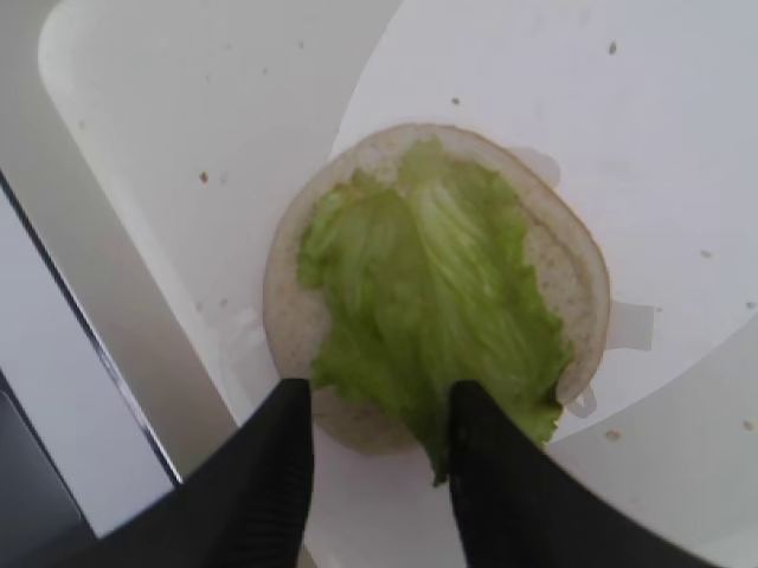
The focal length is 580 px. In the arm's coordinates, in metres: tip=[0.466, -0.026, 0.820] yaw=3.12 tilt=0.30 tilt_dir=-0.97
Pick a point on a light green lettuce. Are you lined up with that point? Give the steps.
Light green lettuce: pixel (415, 260)
Spot straight below the gripper: (386, 371)
Error right in the image ~ 0.005 m
Error up in the image ~ 0.025 m
Image right, in the arm's axes = (cos(yaw), sin(yaw)) = (cos(3.12), sin(3.12)) = (-1.000, 0.022)
Image up, in the arm's axes = (-sin(yaw), cos(yaw)) = (-0.022, -1.000)
Move = error right * image right + error up * image up = 0.005 * (-1.000, 0.022) + 0.025 * (-0.022, -1.000) = (-0.006, -0.025) m
New position = tip + move = (0.466, -0.026) + (-0.006, -0.025) = (0.460, -0.051) m
Length of the move = sqrt((-0.006)**2 + (-0.025)**2) = 0.026 m
Lined up (within 0.02 m)? 0.026 >= 0.02, so no
